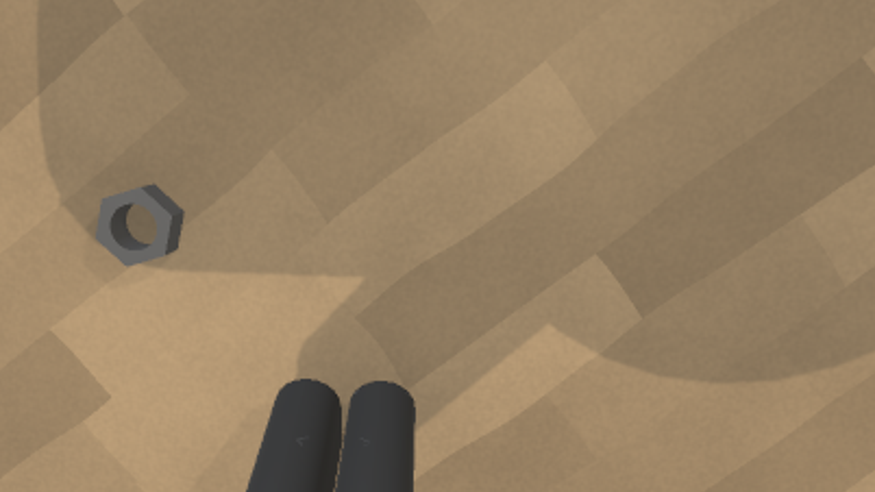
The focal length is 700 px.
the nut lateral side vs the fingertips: left
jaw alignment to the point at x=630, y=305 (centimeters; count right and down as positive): [4, -1]
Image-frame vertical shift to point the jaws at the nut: up
